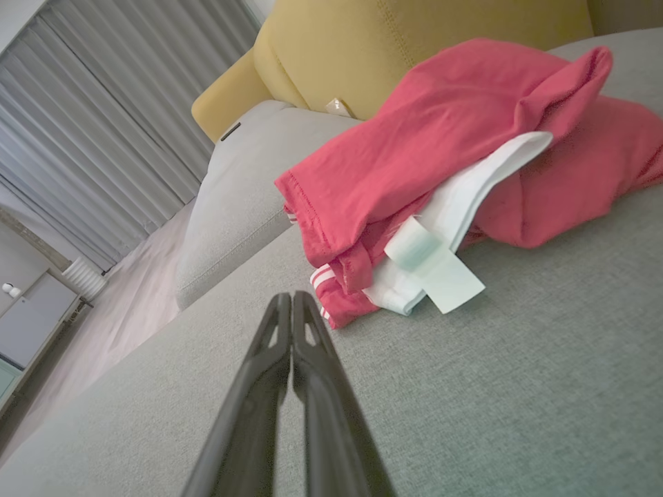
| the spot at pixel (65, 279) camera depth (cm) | 265.7 |
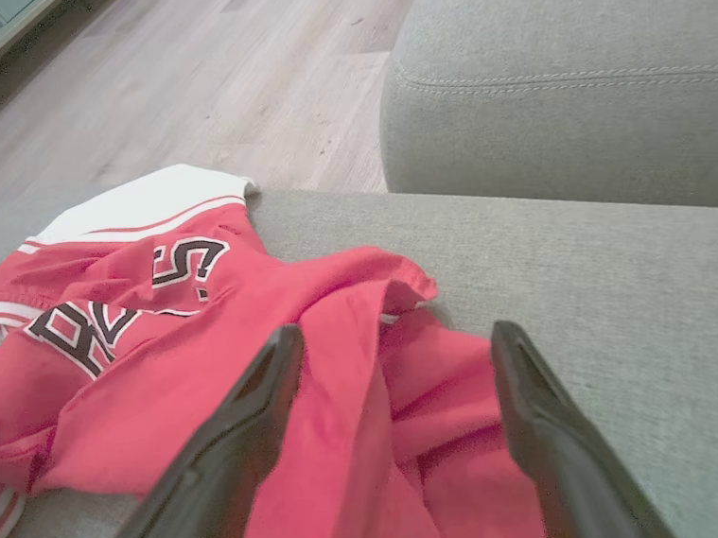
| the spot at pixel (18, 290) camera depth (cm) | 27.0 |
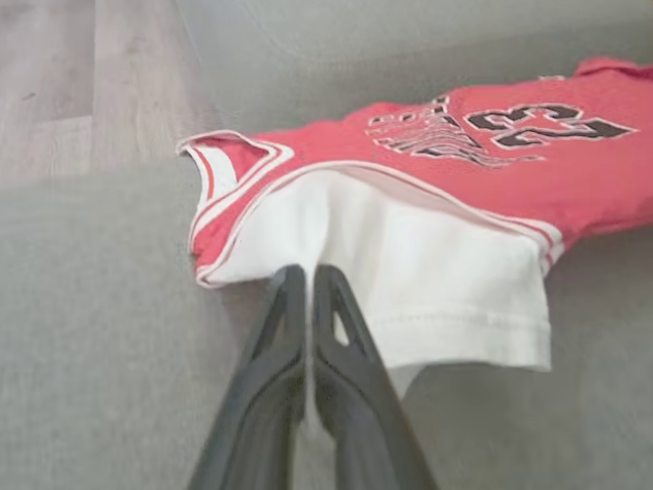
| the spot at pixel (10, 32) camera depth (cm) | 143.7 |
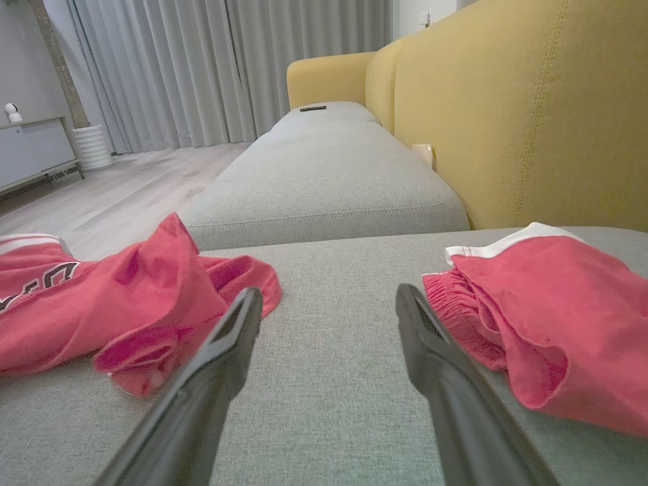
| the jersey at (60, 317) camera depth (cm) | 22.4 |
